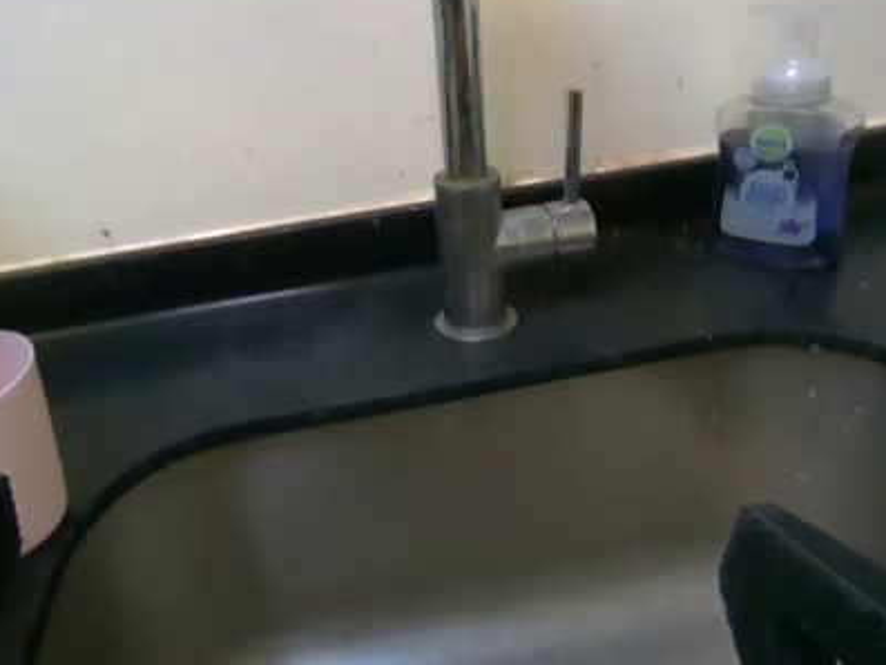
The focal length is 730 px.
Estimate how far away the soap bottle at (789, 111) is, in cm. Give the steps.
Actual size ≈ 17.7 cm
Opposite edges: (785, 266), (793, 7)
Size in the image = sqrt((793 - 785)^2 + (266 - 7)^2) = 259 px
Depth = focal length * actual size / size in the image = 730 * 17.7 / 259 = 49.9 cm
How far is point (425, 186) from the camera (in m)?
0.518
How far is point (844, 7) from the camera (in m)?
0.512
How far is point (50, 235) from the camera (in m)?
0.493
